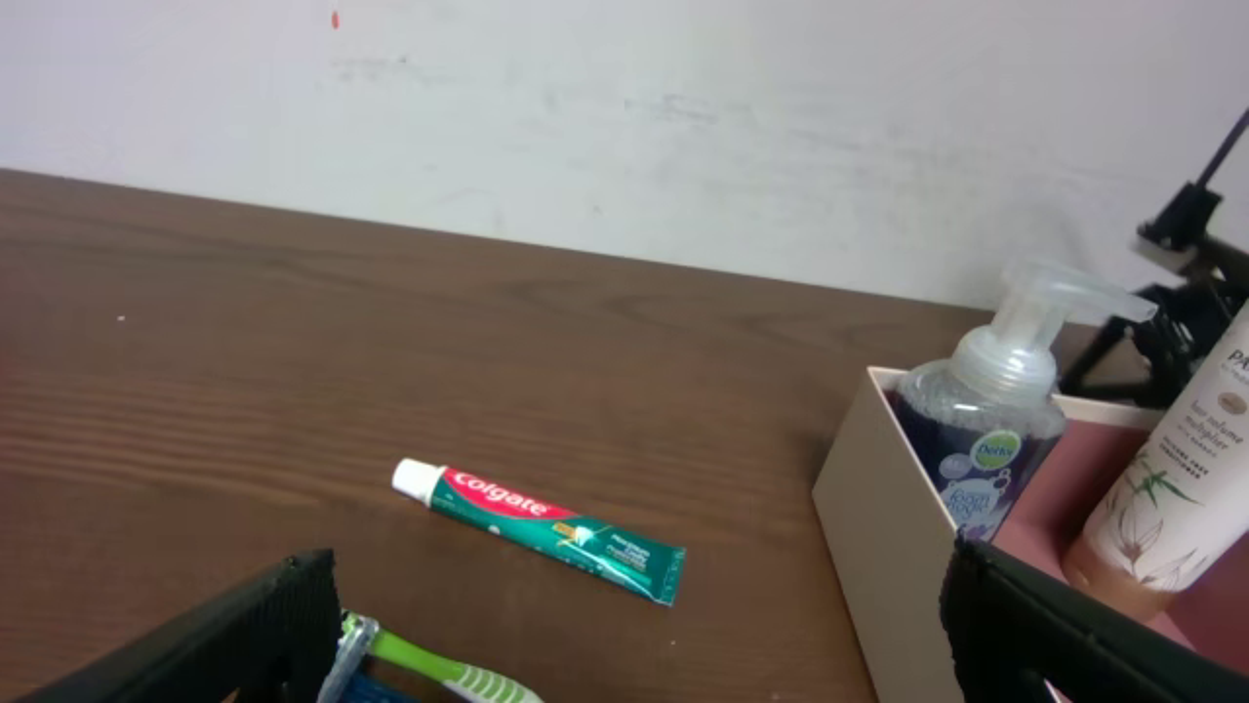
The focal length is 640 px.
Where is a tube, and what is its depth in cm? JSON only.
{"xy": [574, 537], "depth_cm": 29.8}
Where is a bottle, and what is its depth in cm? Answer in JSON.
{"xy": [982, 420], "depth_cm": 28.4}
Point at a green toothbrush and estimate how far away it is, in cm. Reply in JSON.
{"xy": [443, 672], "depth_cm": 23.8}
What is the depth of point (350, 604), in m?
0.265
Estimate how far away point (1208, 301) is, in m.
0.364
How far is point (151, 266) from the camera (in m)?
0.457
